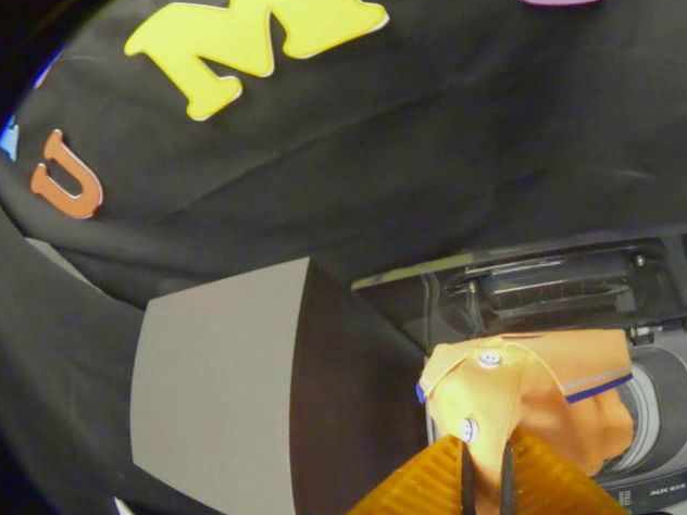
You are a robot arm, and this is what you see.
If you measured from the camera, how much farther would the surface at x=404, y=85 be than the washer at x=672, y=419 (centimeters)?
23.6 centimetres
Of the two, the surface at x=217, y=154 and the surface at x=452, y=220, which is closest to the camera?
the surface at x=217, y=154
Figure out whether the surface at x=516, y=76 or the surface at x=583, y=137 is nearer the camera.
the surface at x=516, y=76
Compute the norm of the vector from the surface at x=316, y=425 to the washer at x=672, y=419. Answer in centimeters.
43.4 centimetres
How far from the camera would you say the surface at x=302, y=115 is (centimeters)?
53.2 centimetres
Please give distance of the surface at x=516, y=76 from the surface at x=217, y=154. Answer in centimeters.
53.3 centimetres
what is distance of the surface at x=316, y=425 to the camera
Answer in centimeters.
28.7 centimetres
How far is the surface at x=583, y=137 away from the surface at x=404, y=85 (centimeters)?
36.5 centimetres
